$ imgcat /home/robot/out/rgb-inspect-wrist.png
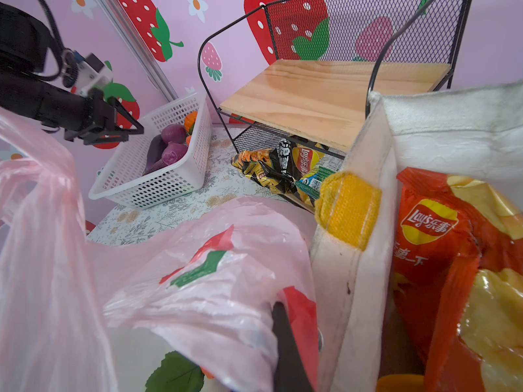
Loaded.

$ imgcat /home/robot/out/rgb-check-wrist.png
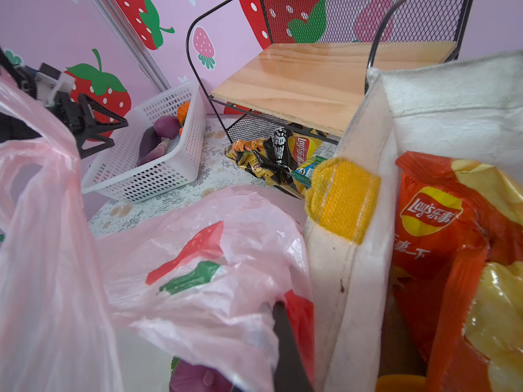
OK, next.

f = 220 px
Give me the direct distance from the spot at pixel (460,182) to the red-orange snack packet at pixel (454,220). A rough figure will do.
3 centimeters

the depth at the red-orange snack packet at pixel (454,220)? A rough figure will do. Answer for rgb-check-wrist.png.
14 centimeters

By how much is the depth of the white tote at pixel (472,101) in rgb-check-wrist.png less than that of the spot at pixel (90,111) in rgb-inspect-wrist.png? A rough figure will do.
26 centimeters

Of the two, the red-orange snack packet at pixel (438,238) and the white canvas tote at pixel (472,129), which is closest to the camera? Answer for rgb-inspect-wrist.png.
the white canvas tote

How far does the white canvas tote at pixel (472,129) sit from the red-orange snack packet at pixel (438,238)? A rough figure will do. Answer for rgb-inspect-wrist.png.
7 centimeters

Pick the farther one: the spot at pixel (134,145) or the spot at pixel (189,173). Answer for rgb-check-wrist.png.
the spot at pixel (134,145)

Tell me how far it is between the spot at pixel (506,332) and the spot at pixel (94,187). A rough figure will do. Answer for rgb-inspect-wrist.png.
65 centimeters

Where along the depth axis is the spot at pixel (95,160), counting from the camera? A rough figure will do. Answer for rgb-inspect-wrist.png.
65 centimeters

